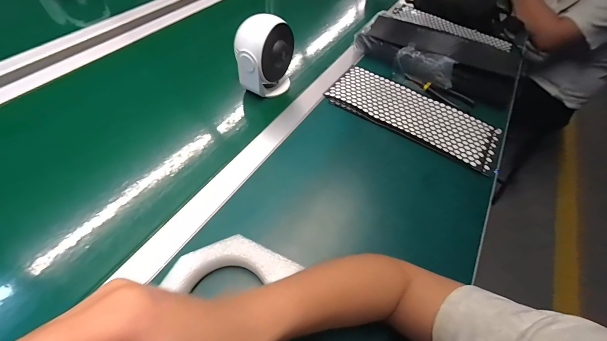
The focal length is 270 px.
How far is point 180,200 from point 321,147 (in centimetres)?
29.6

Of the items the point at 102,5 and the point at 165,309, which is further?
the point at 102,5

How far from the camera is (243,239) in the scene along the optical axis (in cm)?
32.9

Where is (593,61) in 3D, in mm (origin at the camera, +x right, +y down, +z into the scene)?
(953, -360, 898)

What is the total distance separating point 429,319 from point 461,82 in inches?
19.69

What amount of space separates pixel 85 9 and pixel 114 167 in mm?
470

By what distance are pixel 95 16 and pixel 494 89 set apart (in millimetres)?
1076

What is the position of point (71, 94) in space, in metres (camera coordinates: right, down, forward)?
(-0.650, -0.214, 0.764)

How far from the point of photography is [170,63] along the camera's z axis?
2.817 ft

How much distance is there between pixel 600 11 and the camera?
2.308 feet

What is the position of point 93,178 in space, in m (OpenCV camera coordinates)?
(-0.667, 0.025, 0.863)

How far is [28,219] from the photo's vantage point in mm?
778

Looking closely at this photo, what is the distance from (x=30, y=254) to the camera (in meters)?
0.77

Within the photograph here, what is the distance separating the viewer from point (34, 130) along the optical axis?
2.435 ft

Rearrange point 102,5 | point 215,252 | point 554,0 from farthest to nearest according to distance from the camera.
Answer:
point 554,0
point 102,5
point 215,252

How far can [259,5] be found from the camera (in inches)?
40.64

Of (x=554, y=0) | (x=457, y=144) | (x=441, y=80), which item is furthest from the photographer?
(x=554, y=0)

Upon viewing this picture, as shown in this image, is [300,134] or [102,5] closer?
[300,134]

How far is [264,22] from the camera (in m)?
0.47

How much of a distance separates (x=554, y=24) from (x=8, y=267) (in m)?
1.68

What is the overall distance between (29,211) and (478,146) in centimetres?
115.3

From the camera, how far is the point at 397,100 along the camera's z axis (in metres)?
0.56

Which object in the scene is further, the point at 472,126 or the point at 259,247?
the point at 472,126
